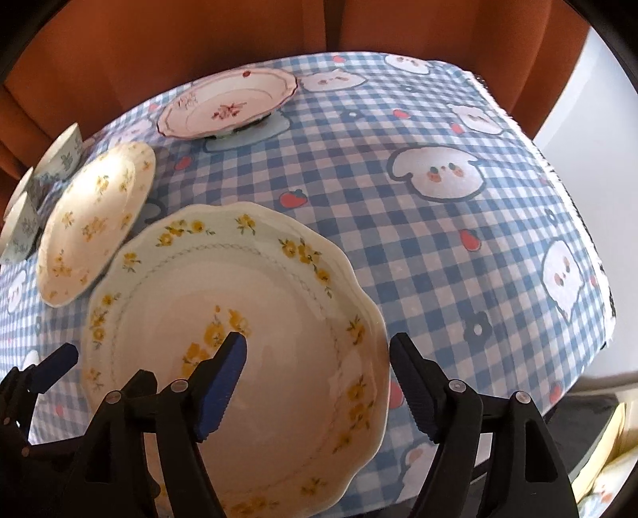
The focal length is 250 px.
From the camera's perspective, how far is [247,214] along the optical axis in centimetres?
14.9

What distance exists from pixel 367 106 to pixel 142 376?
343mm

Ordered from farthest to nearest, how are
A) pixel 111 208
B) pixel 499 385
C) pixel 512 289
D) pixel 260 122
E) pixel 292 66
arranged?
pixel 292 66 → pixel 260 122 → pixel 111 208 → pixel 512 289 → pixel 499 385

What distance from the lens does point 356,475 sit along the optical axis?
0.395 feet

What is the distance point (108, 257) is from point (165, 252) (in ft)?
0.19

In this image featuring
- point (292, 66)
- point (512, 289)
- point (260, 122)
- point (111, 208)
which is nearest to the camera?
point (512, 289)

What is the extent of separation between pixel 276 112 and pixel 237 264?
8.22 inches

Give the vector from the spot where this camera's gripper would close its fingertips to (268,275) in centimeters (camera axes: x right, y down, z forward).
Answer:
(-3.2, -3.5, 2.7)

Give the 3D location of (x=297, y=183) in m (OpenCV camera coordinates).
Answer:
(-0.017, -0.078, 0.203)

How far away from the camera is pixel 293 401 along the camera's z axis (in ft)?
0.43

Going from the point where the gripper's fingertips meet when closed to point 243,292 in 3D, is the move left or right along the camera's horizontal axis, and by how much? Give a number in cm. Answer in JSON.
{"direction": "left", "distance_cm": 5.0}

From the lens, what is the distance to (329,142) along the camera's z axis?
225 mm

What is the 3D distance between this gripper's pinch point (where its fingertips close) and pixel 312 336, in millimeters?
15

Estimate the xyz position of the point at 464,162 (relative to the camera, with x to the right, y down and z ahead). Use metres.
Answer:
(0.166, -0.124, 0.219)

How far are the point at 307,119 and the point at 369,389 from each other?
27.0 centimetres

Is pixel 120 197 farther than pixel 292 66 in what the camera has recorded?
No

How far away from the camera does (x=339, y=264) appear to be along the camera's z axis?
0.439 ft

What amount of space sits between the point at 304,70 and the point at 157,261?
1.206ft

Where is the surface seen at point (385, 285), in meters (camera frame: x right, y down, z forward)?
(0.049, 0.008, 0.169)

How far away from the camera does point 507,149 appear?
0.24 metres

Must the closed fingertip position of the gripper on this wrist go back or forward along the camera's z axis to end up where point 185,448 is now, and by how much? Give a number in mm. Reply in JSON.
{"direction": "back", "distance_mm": 85}

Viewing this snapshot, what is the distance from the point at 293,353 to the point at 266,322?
26 millimetres

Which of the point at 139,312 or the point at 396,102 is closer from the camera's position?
the point at 139,312

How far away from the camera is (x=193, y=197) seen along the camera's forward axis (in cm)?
20.0

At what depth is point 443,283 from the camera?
0.17m

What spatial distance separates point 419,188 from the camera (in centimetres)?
20.2
